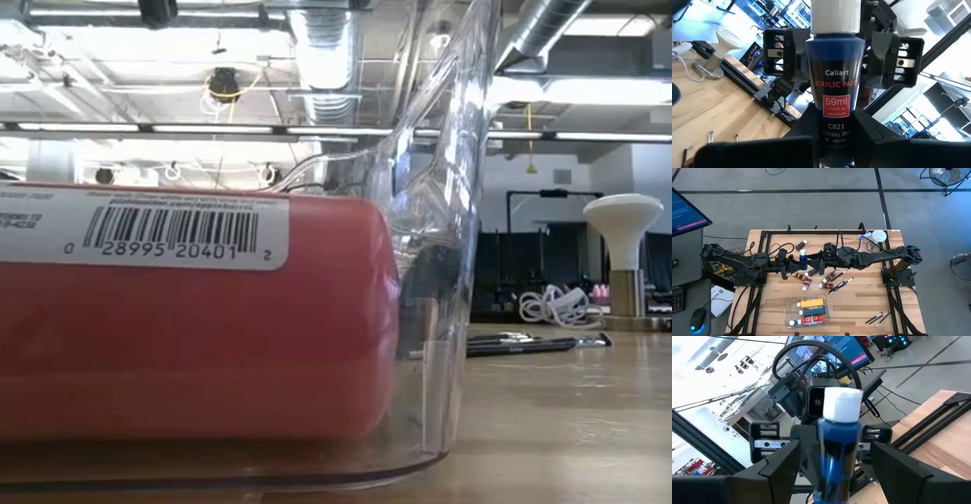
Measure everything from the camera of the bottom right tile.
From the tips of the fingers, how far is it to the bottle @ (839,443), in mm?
Distance from the claw tips to the bottle @ (839,443) is estimated at 8 mm.
